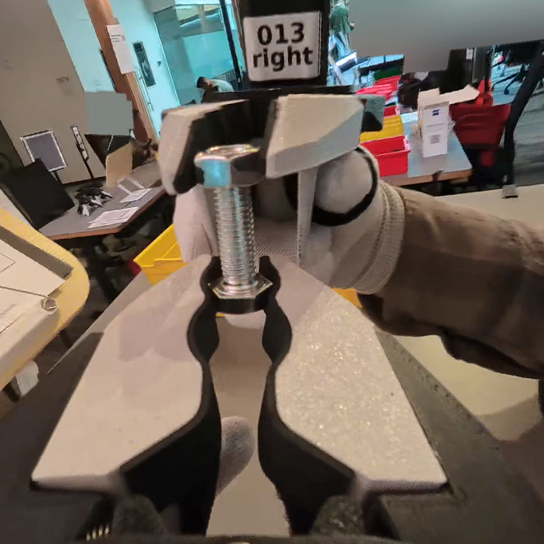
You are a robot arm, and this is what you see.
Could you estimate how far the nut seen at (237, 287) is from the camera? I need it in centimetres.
10.6cm.

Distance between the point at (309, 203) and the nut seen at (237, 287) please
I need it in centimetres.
roughly 4.9cm

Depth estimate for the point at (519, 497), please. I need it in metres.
Its depth is about 0.062m.

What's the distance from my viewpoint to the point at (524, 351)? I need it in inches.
About 11.4in.

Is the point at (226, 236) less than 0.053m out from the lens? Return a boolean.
false

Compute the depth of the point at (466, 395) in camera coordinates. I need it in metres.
That's 0.365m.

